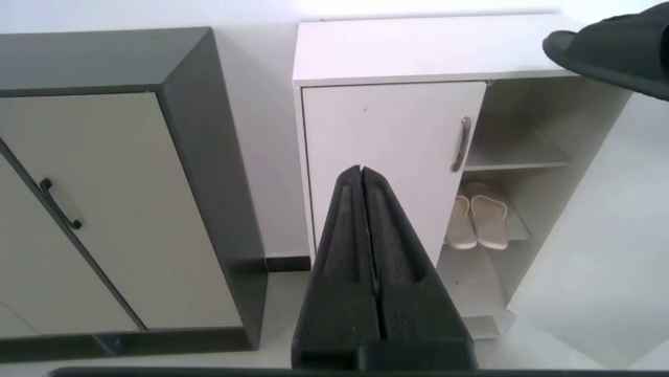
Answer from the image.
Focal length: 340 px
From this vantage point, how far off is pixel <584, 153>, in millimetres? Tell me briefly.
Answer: About 569 mm.
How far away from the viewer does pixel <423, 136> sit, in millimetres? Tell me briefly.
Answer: About 483 mm.
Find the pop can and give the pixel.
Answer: I can't tell, because I don't see any pop can.
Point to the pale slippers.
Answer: <486, 218>
